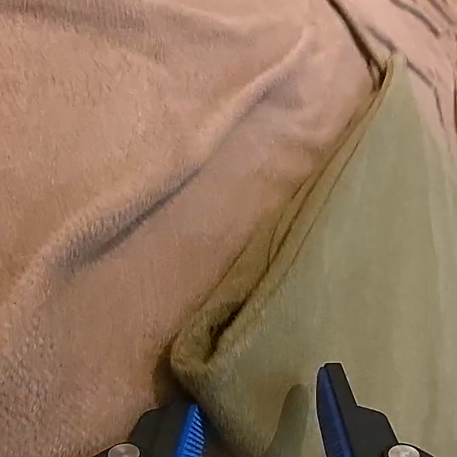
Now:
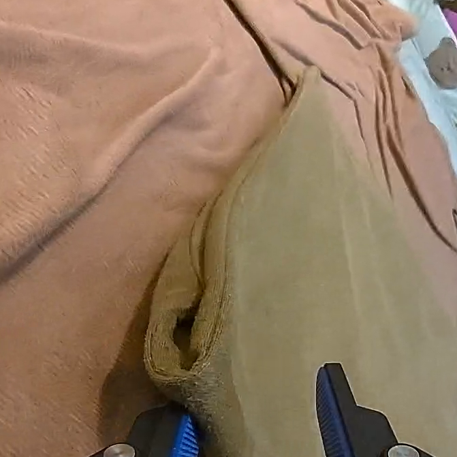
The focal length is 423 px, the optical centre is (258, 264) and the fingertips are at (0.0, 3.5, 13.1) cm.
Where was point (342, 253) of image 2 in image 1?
[430, 244]
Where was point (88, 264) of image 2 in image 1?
[189, 241]
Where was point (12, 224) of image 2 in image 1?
[112, 194]
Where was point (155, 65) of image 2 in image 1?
[251, 39]
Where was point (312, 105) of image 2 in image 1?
[400, 91]
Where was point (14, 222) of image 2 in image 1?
[115, 192]
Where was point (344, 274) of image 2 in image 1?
[432, 267]
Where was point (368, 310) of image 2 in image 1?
[450, 304]
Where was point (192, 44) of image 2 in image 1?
[285, 21]
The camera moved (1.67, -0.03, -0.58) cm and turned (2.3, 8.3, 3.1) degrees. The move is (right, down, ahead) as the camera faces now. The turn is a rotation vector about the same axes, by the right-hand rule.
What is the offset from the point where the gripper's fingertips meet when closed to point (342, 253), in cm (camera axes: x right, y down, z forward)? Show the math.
Match in image 1: (430, 244)
Lens distortion: too large to triangulate
Estimated depth: about 26.4 cm
Right of the camera = (x - centre x) * depth / focal length = (342 - 258) * 26.4 / 423 = 5.2 cm
Down from the camera = (y - centre y) * depth / focal length = (253 - 264) * 26.4 / 423 = -0.7 cm
From the fingertips = (right, down, depth) - fingertips = (5.2, -0.7, 26.4) - (0.0, 3.5, 13.1) = (5.2, -4.2, 13.3) cm
Between the fingers? no
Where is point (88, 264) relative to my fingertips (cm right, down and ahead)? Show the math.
Match in image 1: (189, 241)
Lens distortion: too large to triangulate
Estimated depth: about 13.7 cm
Right of the camera: about -5.9 cm
Down from the camera: about 0.0 cm
From the fingertips = (right, down, depth) - fingertips = (-5.9, 0.0, 13.7) - (0.0, 3.5, 13.1) = (-5.9, -3.5, 0.6) cm
Between the fingers? no
